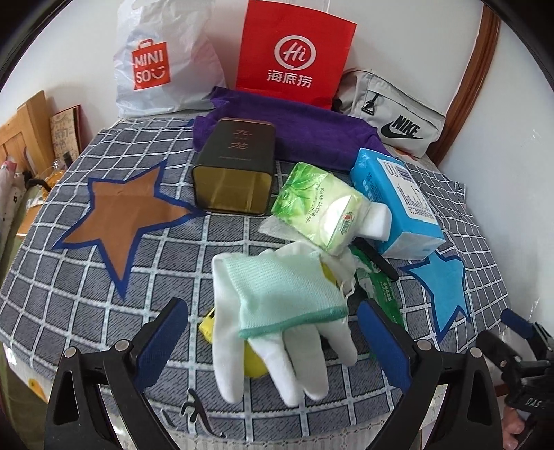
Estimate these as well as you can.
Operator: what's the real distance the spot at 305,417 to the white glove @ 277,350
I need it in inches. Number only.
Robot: 2.9
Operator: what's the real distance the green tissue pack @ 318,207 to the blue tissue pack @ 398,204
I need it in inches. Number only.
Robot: 4.5
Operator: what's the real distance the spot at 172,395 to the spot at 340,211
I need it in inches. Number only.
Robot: 7.6
